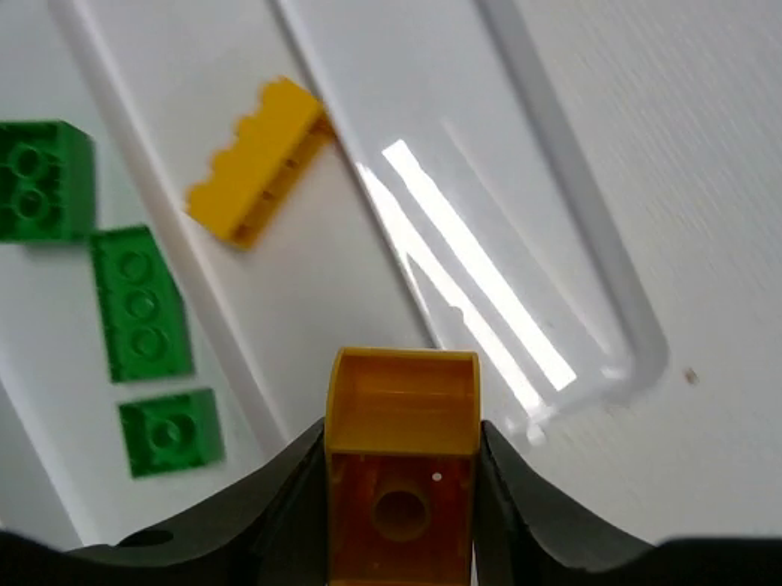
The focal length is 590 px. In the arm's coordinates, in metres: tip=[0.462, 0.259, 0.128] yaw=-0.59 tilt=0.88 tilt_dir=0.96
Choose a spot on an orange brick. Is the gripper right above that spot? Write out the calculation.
Orange brick: at (402, 450)
Going straight down, the gripper lands at: (406, 432)
Gap right in the picture ≈ -0.001 m
Gap up in the picture ≈ 0.001 m
Picture right, in the arm's axes = (cos(yaw), sin(yaw)) = (cos(-0.59), sin(-0.59)) = (0.831, -0.556)
Picture up, in the arm's axes = (-sin(yaw), cos(yaw)) = (0.556, 0.831)
Move = gap right · picture right + gap up · picture up = -0.001 · (0.831, -0.556) + 0.001 · (0.556, 0.831) = (0.000, 0.001) m
New position = tip + move = (0.462, 0.259) + (0.000, 0.001) = (0.462, 0.260) m
Distance to move = √(0.000² + 0.001²) = 0.001 m
Lined up (within 0.02 m)? 0.001 < 0.02, so yes
